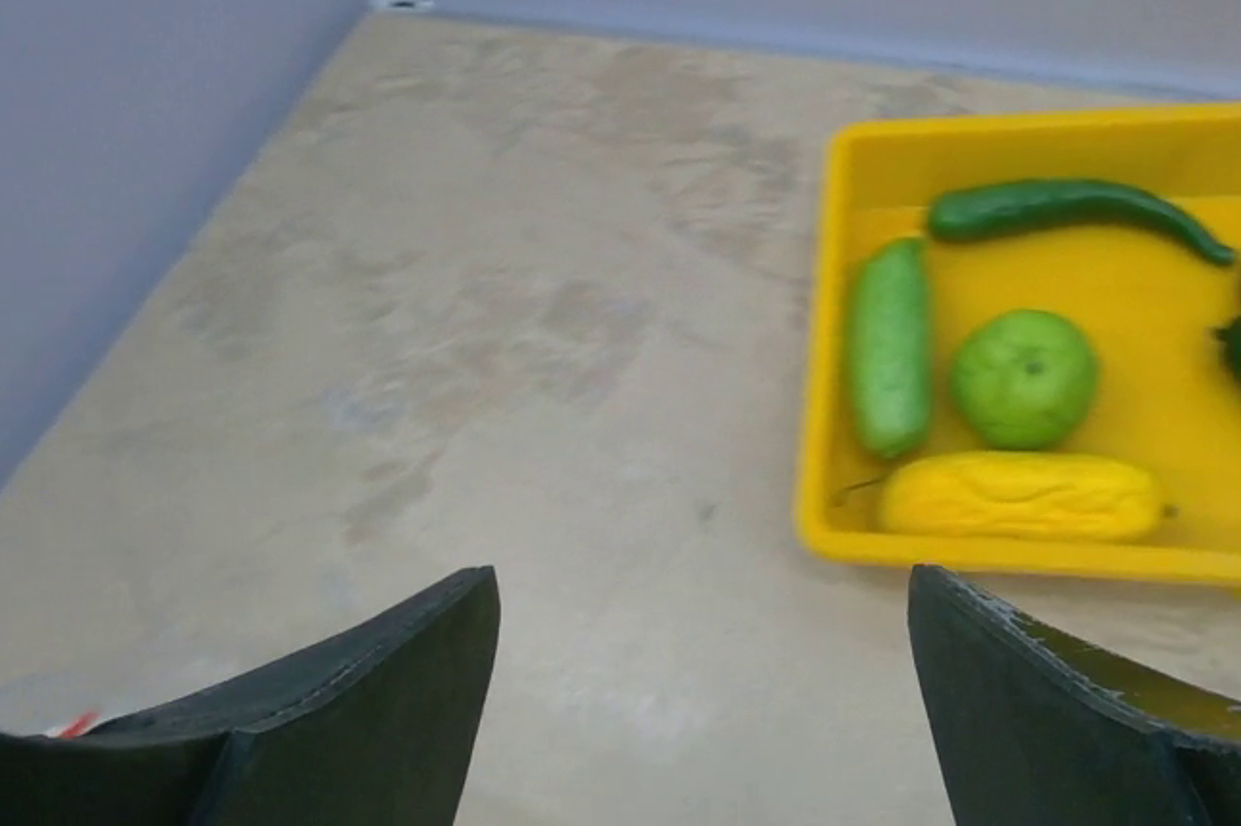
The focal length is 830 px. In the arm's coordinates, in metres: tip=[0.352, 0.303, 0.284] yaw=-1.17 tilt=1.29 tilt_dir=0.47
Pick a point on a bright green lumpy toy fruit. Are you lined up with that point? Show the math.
Bright green lumpy toy fruit: at (1027, 362)
Where the gripper would land if lowered vertically: (839, 759)
Gap right in the picture ≈ 0.104 m
Gap up in the picture ≈ 0.154 m
Picture right, in the arm's axes = (cos(yaw), sin(yaw)) = (cos(-1.17), sin(-1.17)) = (0.390, -0.921)
Picture up, in the arm's axes = (-sin(yaw), cos(yaw)) = (0.921, 0.390)
Move = gap right * picture right + gap up * picture up = 0.104 * (0.390, -0.921) + 0.154 * (0.921, 0.390) = (0.182, -0.036) m
New position = tip + move = (0.352, 0.303) + (0.182, -0.036) = (0.534, 0.267) m
Length of the move = sqrt(0.182^2 + (-0.036)^2) = 0.186 m
Lined up (within 0.02 m)? 0.186 >= 0.02, so no
